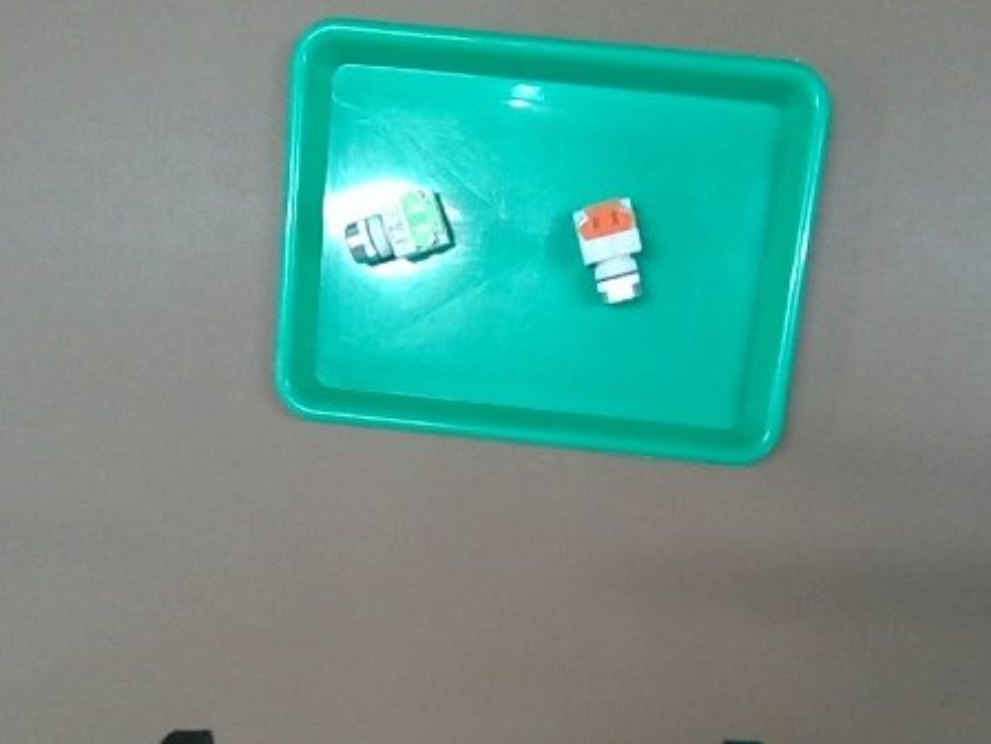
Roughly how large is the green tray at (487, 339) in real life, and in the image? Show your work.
Real span: about 33.4 cm
Edges: (287, 218), (804, 266)
Span in pixels = sqrt((804 - 287)^2 + (266 - 218)^2) = 519 px
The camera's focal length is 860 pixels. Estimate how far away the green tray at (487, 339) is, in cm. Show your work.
Depth = focal length * real span / span in pixels = 860 * 33.4 / 519 = 55.3 cm
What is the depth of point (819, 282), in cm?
56.7
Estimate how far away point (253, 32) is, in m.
0.553
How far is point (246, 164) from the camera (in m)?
0.568
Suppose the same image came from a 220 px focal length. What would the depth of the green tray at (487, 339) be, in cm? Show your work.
Depth = focal length * real span / span in pixels = 220 * 33.4 / 519 = 14.2 cm
